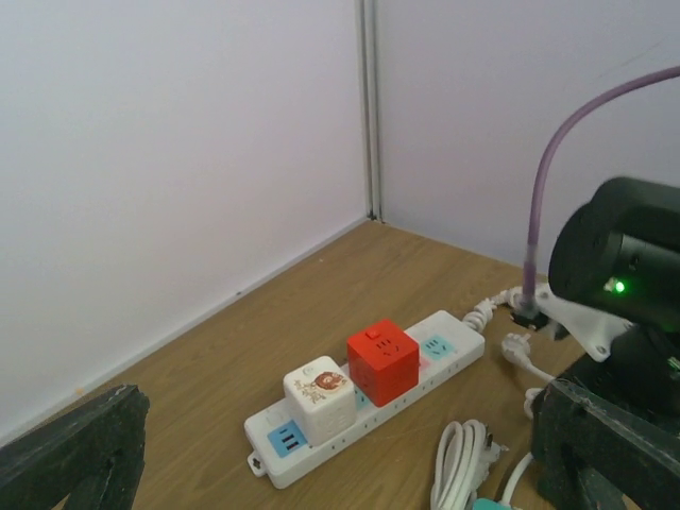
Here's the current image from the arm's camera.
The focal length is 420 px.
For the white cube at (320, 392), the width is 7.1 cm.
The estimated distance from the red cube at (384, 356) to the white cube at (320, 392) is 7.9 cm.
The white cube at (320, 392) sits 40.0 cm from the camera.
